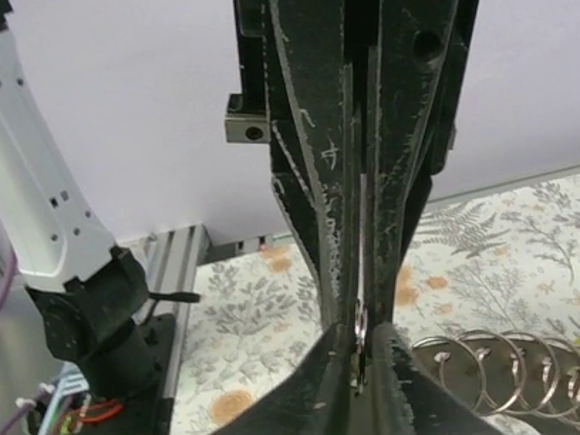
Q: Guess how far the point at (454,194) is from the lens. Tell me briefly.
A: 0.860 m.
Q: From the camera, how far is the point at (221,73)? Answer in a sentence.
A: The camera is 0.778 m from the point at (221,73).
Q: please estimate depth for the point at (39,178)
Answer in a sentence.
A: It's 0.483 m away.
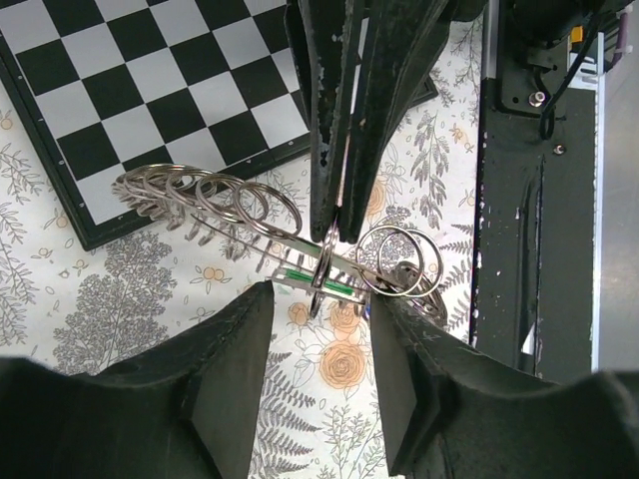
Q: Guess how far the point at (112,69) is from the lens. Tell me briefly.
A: 0.335 m.
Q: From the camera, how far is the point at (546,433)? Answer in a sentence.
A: The camera is 0.037 m from the point at (546,433).
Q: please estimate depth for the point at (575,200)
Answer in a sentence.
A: It's 0.410 m away.
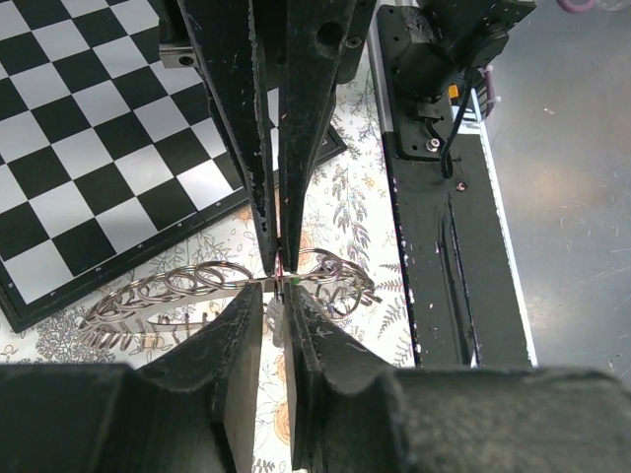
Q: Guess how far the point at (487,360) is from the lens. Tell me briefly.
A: 0.412 m.
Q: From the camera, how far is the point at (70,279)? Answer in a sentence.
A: The camera is 0.298 m from the point at (70,279).
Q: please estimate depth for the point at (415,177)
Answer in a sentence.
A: It's 0.454 m away.
